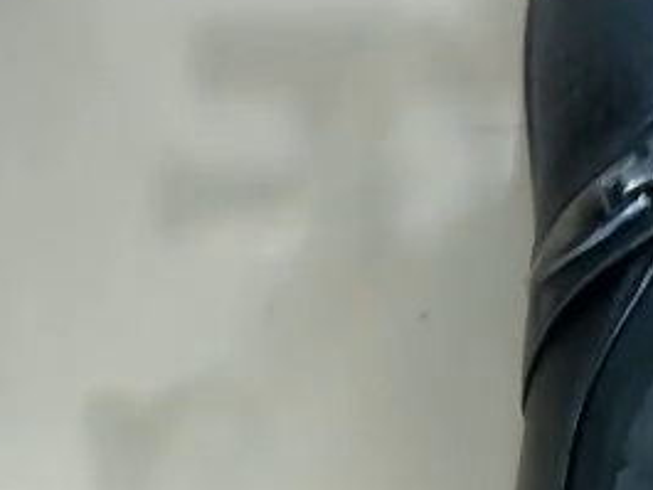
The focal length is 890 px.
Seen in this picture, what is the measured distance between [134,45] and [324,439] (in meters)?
0.109

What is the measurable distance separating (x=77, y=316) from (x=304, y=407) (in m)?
0.062

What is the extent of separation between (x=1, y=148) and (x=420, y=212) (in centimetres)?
10.8

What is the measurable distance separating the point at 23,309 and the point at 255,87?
0.082 meters

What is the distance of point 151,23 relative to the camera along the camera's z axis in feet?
0.710

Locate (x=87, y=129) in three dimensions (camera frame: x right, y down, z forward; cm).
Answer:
(-6.0, -2.9, 21.9)

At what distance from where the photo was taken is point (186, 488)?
22.3cm

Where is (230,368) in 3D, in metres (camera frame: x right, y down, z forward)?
(-0.024, 0.030, 0.220)

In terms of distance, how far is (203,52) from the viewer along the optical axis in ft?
0.708

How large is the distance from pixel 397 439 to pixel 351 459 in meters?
0.013

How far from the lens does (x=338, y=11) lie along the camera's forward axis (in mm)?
213

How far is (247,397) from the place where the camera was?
220 millimetres

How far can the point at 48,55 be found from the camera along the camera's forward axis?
0.718 feet

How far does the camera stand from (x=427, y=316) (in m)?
0.215

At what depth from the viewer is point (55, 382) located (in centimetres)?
22.4

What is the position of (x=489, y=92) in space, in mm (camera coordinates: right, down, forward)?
(39, -37, 211)

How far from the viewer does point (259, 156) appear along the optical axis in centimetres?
21.6

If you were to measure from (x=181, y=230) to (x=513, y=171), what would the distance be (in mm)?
82
